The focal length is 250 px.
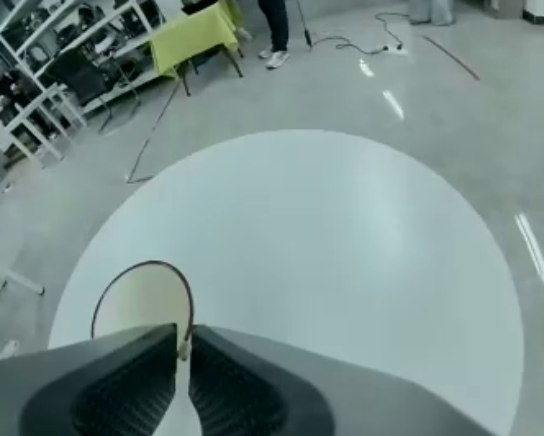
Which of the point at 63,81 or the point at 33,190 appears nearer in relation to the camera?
the point at 63,81

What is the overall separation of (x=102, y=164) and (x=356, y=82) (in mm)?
2332

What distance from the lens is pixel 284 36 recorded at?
2.138 m

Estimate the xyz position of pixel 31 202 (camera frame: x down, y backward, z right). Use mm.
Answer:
(-177, -2069, -2850)

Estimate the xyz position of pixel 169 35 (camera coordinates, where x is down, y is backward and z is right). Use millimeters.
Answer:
(-1630, -1743, -790)

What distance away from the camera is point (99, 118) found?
284.9cm

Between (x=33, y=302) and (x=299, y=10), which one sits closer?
(x=33, y=302)

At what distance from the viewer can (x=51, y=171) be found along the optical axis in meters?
2.394

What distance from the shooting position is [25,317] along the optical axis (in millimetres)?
1110

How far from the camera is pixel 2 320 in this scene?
3.628 ft

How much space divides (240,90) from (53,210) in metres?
2.167

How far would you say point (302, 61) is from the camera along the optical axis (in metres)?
2.097

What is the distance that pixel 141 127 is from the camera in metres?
2.208

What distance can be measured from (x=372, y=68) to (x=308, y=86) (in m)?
0.514

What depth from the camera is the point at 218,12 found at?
1670mm

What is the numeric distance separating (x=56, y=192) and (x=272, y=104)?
94.42 inches

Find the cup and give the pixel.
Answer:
(138, 292)
